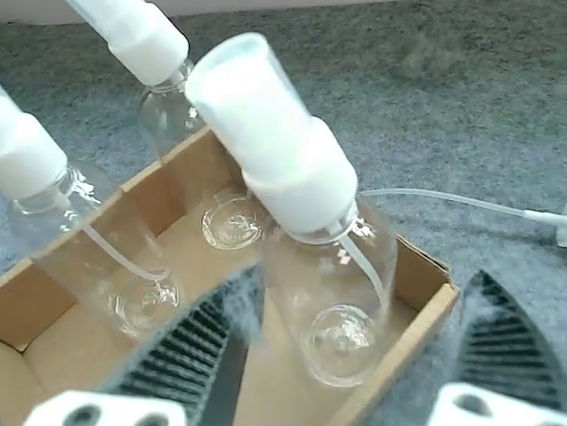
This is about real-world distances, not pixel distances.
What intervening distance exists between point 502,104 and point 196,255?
203 millimetres

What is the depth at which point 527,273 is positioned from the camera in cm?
20.0

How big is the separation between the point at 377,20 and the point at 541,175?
0.588ft

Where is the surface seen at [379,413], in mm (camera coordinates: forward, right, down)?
(176, 39, 81)

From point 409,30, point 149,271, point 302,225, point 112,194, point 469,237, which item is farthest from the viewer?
point 409,30

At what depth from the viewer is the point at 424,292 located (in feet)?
0.593

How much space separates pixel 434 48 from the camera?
0.305 m

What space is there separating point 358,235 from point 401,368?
72 mm

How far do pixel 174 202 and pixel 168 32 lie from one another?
11.2 centimetres

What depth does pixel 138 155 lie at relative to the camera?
29.3 cm

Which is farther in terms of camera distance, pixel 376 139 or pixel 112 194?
pixel 376 139

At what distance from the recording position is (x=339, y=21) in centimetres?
34.4

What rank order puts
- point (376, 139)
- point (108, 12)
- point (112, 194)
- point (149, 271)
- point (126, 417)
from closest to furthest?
point (126, 417) < point (108, 12) < point (112, 194) < point (149, 271) < point (376, 139)

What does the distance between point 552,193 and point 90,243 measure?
219 millimetres

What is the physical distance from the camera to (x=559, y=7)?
30.9cm

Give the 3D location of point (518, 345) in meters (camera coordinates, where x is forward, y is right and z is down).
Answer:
(0.089, 0.048, 0.027)

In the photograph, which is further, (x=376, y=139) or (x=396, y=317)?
(x=376, y=139)

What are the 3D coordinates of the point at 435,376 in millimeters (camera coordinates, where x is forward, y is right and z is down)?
(181, 63, 68)

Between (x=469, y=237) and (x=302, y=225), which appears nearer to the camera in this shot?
(x=302, y=225)

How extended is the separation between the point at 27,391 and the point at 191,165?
0.124 m

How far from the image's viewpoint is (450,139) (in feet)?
0.835

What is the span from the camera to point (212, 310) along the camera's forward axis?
11.1 centimetres

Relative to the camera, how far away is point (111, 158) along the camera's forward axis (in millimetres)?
295
